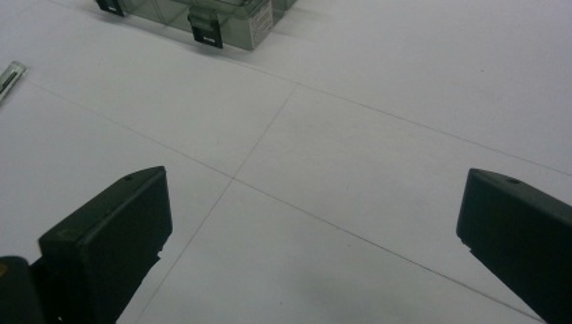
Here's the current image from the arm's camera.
Query: From the camera, how far is the box at <203, 14>? Answer in centimeters. Round it.
Result: 23cm
Query: So how far away from us is pixel <211, 23> in this picture? Answer in centimeters. Round it.
Result: 23cm
Query: Judging by depth only, is pixel <557, 20> nearer to the viewer than pixel <428, 135>? (yes/no)
Result: no
Query: How far off is pixel <533, 22> from whoever took this picture? Answer in centimeters. Round it.
Result: 26cm
Query: In terms of depth, which comes first from the camera: pixel <266, 54> or pixel <302, 308>?
Result: pixel <302, 308>
Query: What is the distance between the camera and pixel <288, 105>? Answer in centimeters. Round it.
Result: 22cm
Query: Next, the distance between the box at <203, 14> and pixel <533, 22>. Answer in centimeters. Round it.
Result: 28cm
